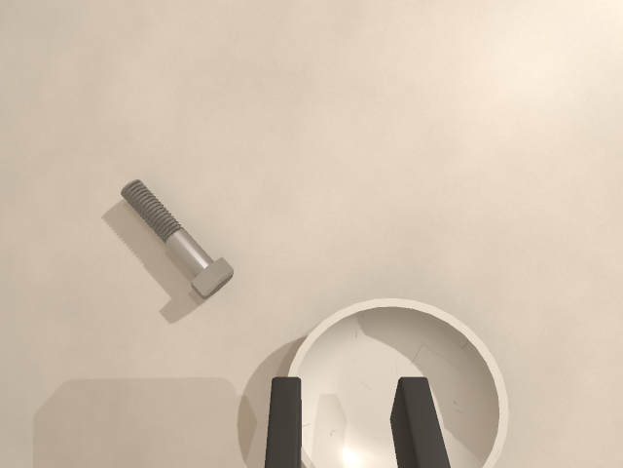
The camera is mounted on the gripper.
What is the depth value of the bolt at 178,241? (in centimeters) 16.1 cm
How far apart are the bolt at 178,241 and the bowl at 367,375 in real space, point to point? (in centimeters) 9.2 cm
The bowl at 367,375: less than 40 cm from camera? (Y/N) Y
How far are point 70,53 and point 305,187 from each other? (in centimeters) 11.9 cm
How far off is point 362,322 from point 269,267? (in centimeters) 4.4 cm
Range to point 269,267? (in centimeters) 16.9 cm
